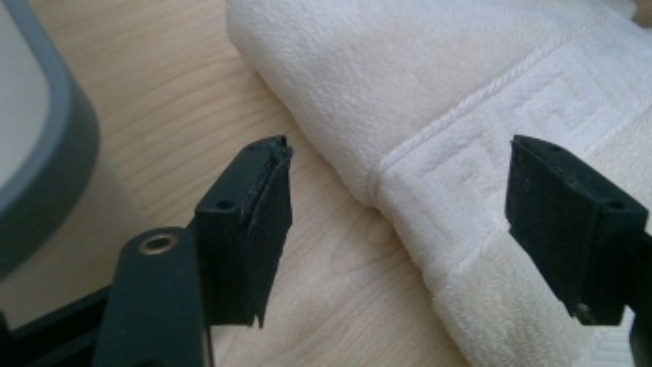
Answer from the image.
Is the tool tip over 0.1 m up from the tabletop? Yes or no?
No.
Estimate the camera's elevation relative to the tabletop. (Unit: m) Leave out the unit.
0.162
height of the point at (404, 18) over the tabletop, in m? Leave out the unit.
0.051
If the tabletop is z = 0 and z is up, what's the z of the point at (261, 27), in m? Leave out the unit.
0.043
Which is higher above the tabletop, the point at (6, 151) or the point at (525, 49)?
point at (525, 49)
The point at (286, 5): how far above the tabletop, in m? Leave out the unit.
0.051
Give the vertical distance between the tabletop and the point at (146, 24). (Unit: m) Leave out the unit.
0.000
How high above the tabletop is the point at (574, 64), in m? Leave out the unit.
0.041
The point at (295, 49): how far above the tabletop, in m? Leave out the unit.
0.045
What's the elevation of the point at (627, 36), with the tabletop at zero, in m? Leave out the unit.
0.042
